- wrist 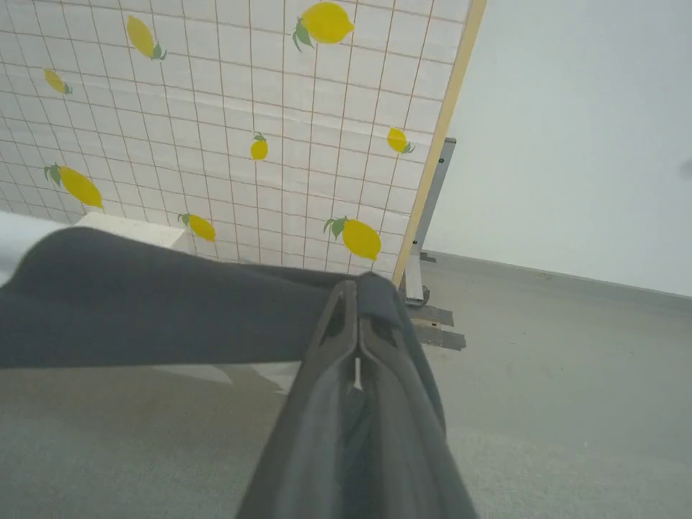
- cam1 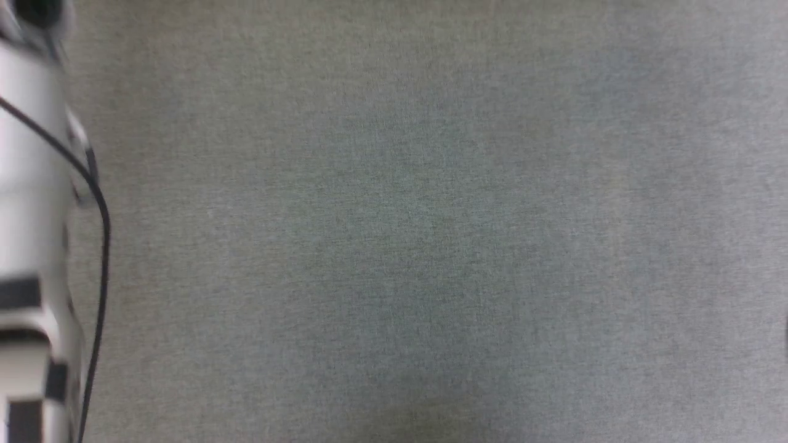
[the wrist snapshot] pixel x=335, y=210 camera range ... 670 millimetres
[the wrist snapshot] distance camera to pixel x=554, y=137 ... 713 millimetres
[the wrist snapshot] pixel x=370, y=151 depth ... 588 millimetres
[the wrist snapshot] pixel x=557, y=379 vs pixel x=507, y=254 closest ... pixel x=557, y=379
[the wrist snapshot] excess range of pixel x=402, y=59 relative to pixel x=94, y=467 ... 275 millimetres
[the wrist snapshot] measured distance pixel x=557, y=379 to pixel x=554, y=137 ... 507 millimetres
